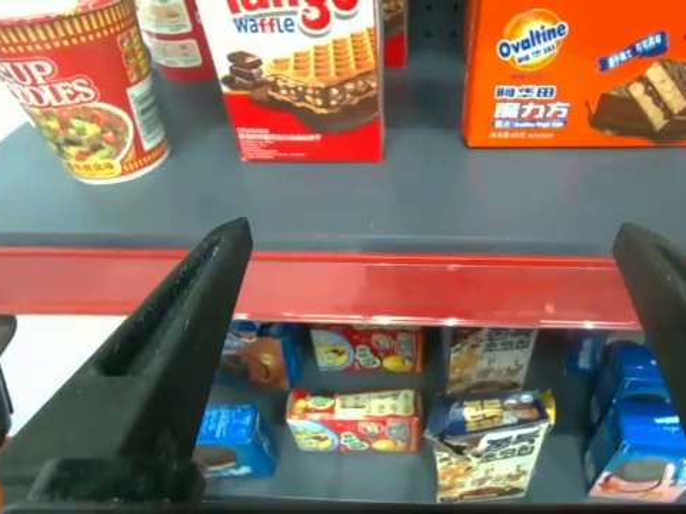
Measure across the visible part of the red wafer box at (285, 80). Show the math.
Real span ~ 9.6 cm
Opposite edges: (219, 80), (380, 80)
Span in pixels = 380 - 219 = 161 px
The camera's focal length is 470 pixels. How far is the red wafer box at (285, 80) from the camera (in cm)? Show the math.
Depth = focal length * real span / span in pixels = 470 * 9.6 / 161 = 28.0 cm
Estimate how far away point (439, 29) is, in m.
0.451
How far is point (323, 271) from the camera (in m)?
0.252
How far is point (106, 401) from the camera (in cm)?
7.2
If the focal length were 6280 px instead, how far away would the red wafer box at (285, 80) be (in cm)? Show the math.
Depth = focal length * real span / span in pixels = 6280 * 9.6 / 161 = 374.5 cm
